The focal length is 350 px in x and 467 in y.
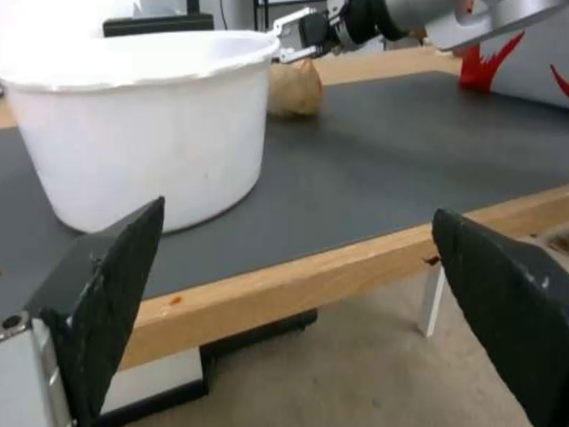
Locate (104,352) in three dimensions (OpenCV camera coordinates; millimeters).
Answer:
(-47, 27, 89)

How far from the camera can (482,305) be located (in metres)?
0.105

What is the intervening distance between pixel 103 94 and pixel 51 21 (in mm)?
639

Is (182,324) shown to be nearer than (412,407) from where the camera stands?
Yes

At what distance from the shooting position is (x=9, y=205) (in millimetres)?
325

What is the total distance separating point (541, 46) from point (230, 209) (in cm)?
45.1

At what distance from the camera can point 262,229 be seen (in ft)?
0.964

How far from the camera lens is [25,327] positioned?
7.3 centimetres

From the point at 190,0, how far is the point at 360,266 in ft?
2.650

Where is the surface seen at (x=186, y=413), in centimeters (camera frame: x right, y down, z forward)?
(-31.1, 47.5, 108.6)

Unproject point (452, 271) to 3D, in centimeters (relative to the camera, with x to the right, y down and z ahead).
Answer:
(5.6, 1.5, 11.9)

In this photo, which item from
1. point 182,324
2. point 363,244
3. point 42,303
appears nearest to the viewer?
point 42,303

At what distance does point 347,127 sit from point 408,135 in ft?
0.250

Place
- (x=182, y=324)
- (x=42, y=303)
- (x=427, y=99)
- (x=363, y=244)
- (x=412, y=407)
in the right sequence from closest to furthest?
(x=42, y=303) → (x=182, y=324) → (x=363, y=244) → (x=427, y=99) → (x=412, y=407)

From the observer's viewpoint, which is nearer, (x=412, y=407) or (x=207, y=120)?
(x=207, y=120)

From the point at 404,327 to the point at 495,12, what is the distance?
1193 millimetres

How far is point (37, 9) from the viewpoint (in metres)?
0.679

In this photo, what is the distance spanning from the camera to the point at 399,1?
34.2 centimetres

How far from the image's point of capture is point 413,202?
32.4 centimetres

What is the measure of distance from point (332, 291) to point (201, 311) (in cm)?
9.9

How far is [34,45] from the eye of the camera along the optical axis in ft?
2.270

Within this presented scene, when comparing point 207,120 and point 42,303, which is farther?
point 207,120

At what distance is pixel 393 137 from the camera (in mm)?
440
